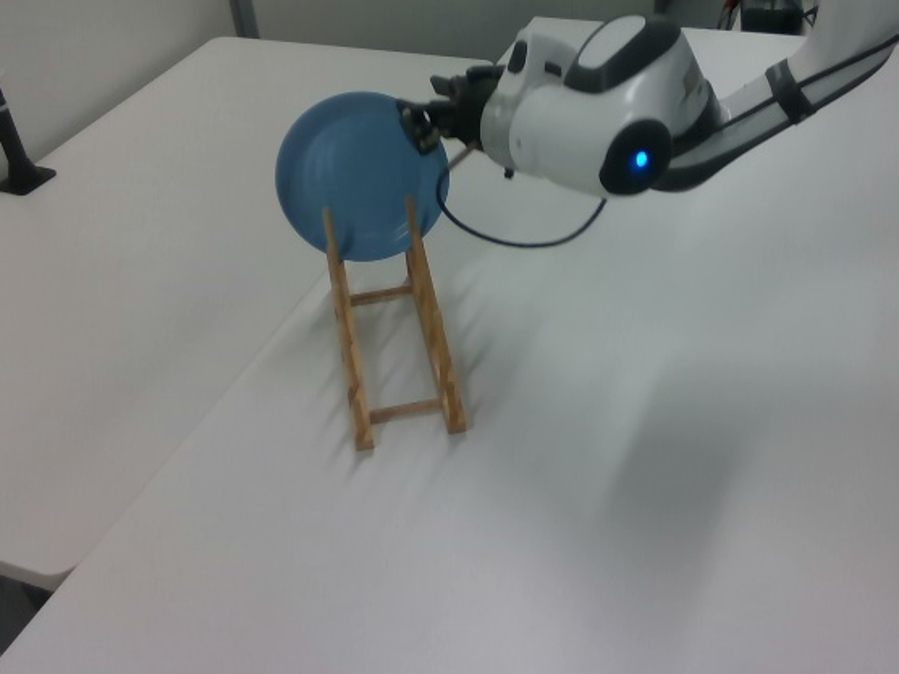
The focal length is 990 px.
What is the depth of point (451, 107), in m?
1.003
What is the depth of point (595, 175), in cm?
82.1
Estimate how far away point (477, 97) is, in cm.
95.3
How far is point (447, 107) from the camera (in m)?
1.007
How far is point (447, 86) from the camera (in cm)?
107.8
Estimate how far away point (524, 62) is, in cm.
90.6
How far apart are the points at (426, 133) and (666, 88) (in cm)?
27.0
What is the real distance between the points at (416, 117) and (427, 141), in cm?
5.5
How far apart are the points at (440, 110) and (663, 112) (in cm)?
27.5
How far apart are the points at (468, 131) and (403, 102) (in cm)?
13.5
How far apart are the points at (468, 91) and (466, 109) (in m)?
0.021
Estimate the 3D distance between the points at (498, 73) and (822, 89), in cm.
32.9
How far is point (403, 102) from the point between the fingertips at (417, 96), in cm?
3.2
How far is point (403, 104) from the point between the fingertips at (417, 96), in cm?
3.6
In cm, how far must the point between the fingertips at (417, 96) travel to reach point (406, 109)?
4.0
